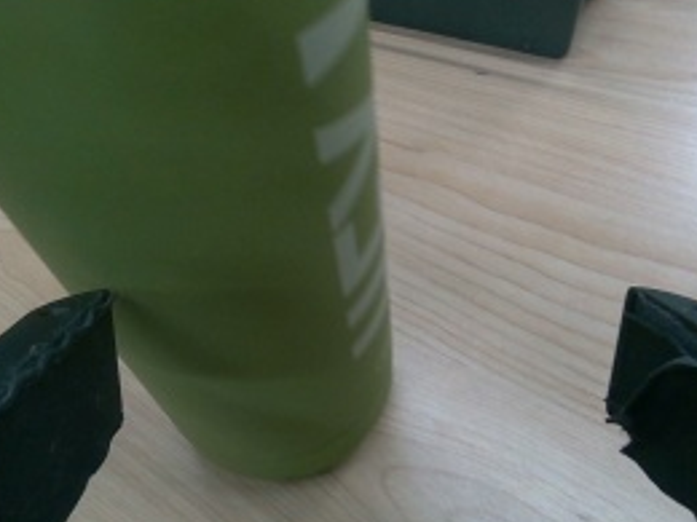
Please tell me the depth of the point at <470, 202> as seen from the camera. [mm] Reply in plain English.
About 235mm.
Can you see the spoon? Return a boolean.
false
